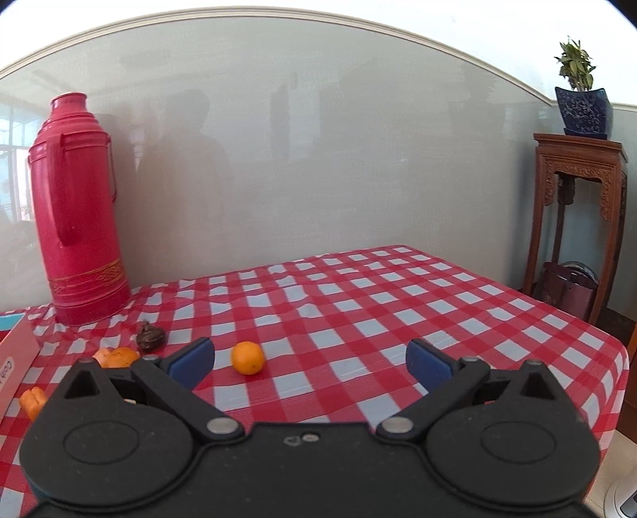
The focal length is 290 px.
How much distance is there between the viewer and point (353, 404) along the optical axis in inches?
8.66

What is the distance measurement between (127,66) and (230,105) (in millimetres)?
233

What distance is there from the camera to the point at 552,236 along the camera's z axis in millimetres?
907

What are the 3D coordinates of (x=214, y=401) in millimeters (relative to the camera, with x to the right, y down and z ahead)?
(-84, 112, 229)

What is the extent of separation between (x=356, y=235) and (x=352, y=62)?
39.2 cm

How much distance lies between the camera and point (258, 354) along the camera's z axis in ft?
0.85

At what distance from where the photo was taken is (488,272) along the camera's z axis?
0.85 m

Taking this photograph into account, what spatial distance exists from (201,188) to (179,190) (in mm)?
43

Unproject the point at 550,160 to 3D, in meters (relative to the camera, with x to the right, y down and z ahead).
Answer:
(0.709, -0.329, 0.621)

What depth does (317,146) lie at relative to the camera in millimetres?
557

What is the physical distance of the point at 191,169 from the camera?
0.49 m

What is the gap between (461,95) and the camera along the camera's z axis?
0.64m

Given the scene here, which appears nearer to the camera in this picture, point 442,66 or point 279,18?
point 279,18

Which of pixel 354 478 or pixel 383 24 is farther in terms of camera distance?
pixel 383 24

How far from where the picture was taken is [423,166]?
0.65 m

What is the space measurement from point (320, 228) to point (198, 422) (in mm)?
569

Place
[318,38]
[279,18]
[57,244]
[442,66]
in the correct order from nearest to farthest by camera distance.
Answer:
[57,244]
[279,18]
[318,38]
[442,66]
